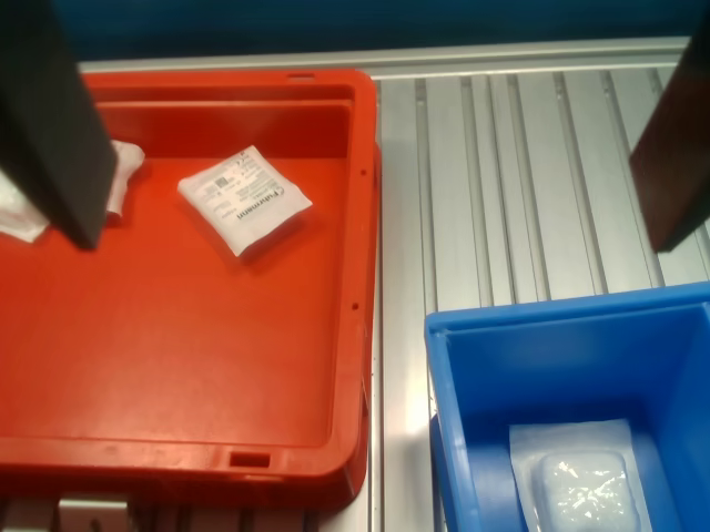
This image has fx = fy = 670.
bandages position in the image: (245, 198)
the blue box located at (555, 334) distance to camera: 0.351 meters
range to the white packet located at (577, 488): 0.379 meters
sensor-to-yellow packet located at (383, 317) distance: Can't see any yellow packet
